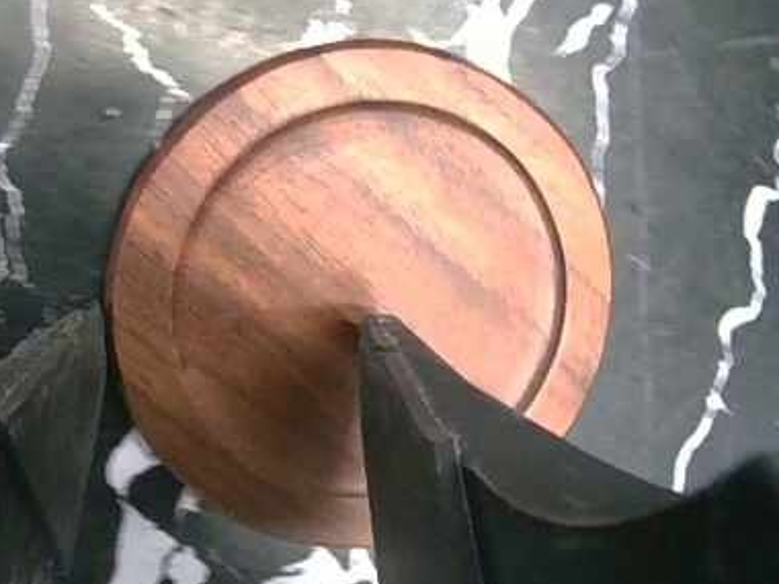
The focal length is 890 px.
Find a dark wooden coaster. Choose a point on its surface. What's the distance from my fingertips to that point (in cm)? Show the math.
Where the fingertips would meet: pixel (225, 335), depth ≈ 14.9 cm
Dark wooden coaster: pixel (363, 185), depth ≈ 14.9 cm
Ahead = object depth - fingertip depth = 14.9 - 14.9 = 0.0 cm
Right of the fingertips ≈ 2.3 cm
Down from the fingertips ≈ -2.5 cm
Straight-line distance = √(ahead² + right² + down²) = √(0.0² + 2.3² + (-2.5)²) = 3.4 cm
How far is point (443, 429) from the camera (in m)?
0.093
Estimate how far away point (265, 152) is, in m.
0.146
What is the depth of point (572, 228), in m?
0.155
